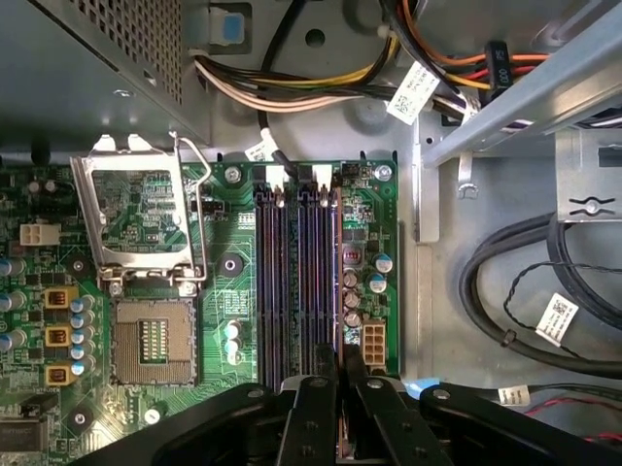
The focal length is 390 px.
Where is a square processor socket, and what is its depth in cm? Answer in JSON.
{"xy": [154, 332], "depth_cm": 18.5}
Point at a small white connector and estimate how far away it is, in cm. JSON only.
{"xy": [33, 235], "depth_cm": 17.6}
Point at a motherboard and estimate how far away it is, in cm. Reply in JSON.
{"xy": [109, 351], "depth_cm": 18.6}
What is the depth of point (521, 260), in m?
0.20
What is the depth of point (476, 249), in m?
0.20
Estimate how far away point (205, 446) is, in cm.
8.9
